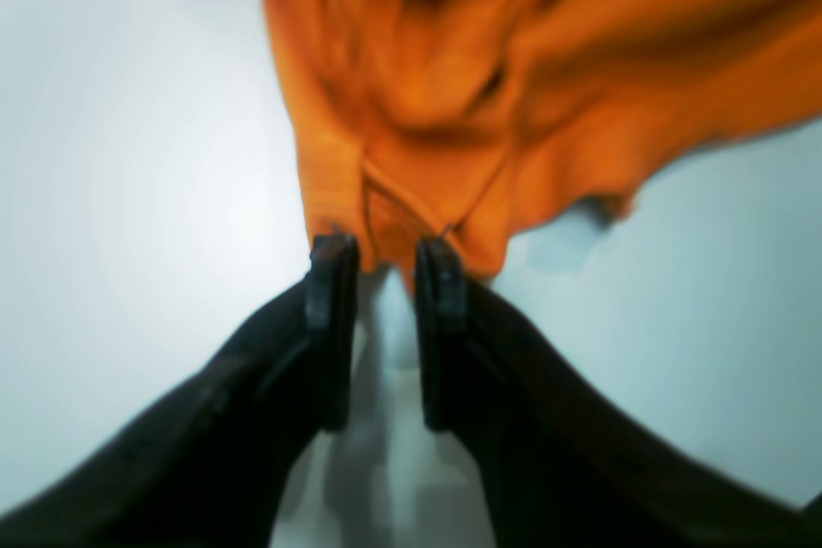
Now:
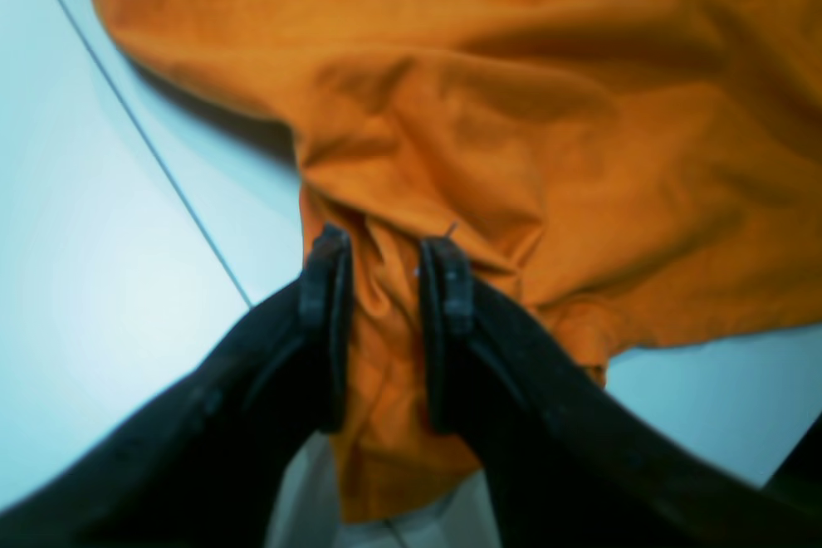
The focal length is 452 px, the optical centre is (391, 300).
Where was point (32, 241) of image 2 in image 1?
[178, 103]
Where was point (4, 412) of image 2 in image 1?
[166, 270]
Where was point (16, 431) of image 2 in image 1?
[177, 288]
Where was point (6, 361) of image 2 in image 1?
[164, 223]
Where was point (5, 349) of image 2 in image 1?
[162, 212]
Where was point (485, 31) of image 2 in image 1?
out of view
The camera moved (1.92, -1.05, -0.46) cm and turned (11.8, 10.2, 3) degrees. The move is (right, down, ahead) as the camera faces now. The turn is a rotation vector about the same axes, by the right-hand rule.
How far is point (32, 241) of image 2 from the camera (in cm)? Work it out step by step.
Same point in image 1: (178, 103)
Lens distortion: small
Without the rotation = (178, 103) rotated by (-11.8, -10.2, -3) degrees = (80, 205)
Shift in x = 80 - 32 = 48 px
Pixels from centre = 80 - 391 = -311 px
Depth = (focal length * move right - pixels from centre * move ahead) / shift = (452 * 1.92 - (-311) * (-0.46)) / 48 = (867.84 - 143.06) / 48 = 724.78 / 48 = 15.1 cm
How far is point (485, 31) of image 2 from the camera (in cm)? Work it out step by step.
Same point in image 1: out of view, so can't triangulate
Depth: about 16.0 cm
